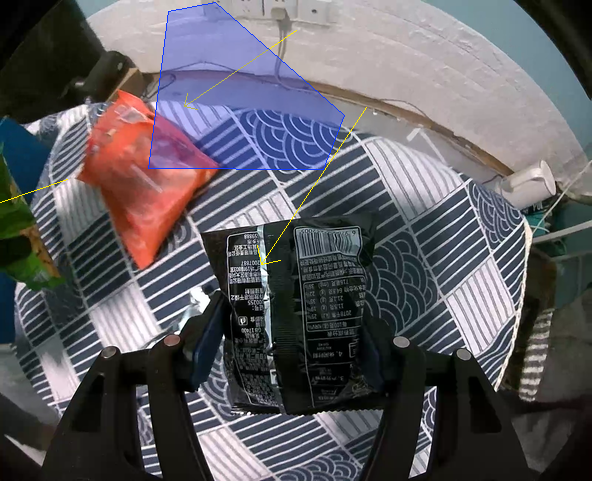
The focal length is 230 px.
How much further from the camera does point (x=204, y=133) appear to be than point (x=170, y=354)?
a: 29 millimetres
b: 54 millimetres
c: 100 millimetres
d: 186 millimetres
c
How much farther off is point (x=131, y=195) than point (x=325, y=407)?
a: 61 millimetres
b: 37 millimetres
a
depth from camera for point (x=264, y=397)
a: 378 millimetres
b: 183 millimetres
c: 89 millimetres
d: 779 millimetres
c
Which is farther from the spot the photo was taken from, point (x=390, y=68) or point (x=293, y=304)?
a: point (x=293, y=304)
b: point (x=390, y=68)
b
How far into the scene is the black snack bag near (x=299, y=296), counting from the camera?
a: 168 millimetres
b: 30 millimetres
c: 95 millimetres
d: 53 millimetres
c
